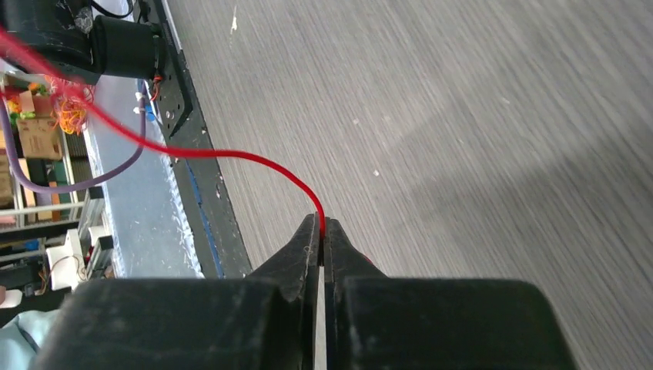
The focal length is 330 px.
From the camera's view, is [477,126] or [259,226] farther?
[259,226]

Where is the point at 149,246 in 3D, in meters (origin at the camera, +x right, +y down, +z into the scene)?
(-0.284, 0.095, 0.524)

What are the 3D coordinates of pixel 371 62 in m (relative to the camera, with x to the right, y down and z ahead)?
(0.025, -0.072, 0.192)

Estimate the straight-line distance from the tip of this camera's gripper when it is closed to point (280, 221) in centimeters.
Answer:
12.8

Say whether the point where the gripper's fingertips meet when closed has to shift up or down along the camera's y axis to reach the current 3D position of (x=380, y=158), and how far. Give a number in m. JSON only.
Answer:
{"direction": "up", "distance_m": 0.033}

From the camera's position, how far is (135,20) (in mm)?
440

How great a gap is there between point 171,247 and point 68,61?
0.808ft

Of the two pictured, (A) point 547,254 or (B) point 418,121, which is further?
(B) point 418,121

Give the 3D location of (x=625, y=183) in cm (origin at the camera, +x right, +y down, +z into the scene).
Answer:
(10.8, -0.1, 11.9)

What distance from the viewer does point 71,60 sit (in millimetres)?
317

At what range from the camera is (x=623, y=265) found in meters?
0.12

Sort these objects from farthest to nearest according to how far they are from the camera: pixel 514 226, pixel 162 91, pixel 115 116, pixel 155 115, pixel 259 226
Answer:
pixel 115 116 > pixel 155 115 > pixel 162 91 > pixel 259 226 > pixel 514 226

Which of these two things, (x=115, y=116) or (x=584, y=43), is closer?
(x=584, y=43)

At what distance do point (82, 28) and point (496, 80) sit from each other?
379 millimetres

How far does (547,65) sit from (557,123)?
24mm

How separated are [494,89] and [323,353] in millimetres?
213

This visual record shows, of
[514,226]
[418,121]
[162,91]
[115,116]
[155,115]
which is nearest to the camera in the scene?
[514,226]

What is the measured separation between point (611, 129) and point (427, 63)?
82 mm

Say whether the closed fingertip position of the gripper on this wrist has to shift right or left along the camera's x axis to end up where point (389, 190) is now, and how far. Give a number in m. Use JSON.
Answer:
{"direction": "right", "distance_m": 0.038}

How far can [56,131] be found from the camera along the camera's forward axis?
11.071 ft

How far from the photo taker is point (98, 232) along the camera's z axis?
0.77 meters

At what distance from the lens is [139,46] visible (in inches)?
14.44

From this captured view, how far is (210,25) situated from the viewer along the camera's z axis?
32.0 cm

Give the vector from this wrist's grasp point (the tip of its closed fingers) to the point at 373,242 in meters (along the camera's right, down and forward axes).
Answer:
(0.031, 0.018, 0.056)

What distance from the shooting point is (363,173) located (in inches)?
8.08

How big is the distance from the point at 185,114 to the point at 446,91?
303 mm

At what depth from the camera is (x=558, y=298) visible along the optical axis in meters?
0.14
